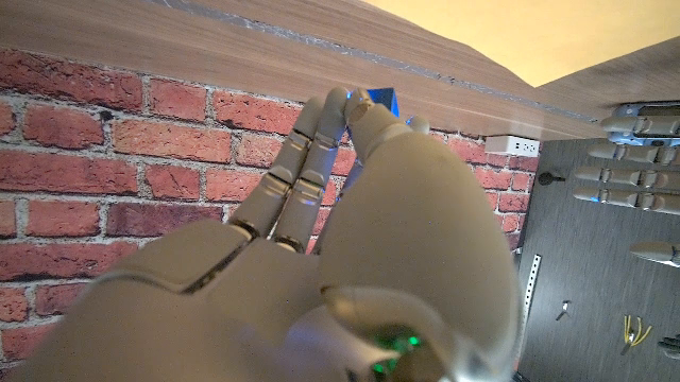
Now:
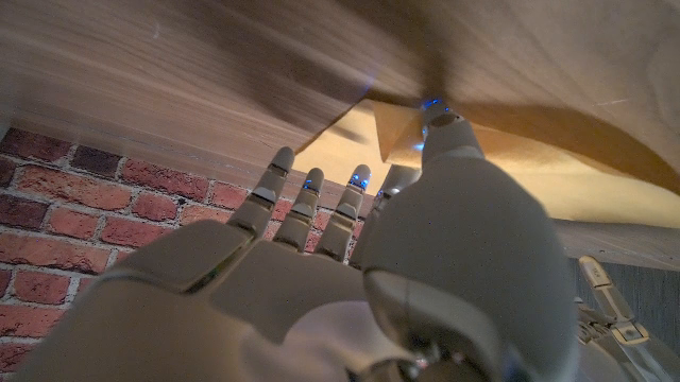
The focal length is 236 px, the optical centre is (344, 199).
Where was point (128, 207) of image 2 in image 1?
[15, 132]
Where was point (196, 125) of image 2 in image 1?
out of view
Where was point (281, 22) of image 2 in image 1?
out of view
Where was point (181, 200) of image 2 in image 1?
[103, 112]
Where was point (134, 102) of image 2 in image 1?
out of view
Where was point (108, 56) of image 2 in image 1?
out of view
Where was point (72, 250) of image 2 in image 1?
out of view
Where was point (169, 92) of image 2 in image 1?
out of view
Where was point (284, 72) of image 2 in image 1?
out of view
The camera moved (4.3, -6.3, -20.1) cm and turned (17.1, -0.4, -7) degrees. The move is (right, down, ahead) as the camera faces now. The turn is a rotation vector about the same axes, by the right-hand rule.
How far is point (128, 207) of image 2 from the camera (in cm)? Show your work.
In image 1: (15, 132)
Lens distortion: small
With the camera's turn undone = (15, 132) rotated by (-17.1, 0.4, 7) degrees = (45, 168)
Disparity in x = 45 - 128 = -83 px
Pixels from centre = 45 - 344 = -299 px
Depth = (focal length * move right - pixels from centre * move ahead) / disparity = (236 * 4.3 - (-299) * (-20.1)) / (-83) = (1014.8 - 6009.9) / (-83) = -4995.1 / (-83) = 60.2 cm
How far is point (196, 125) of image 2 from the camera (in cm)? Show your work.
In image 1: out of view, so can't triangulate
Estimated depth ≈ 25.8 cm
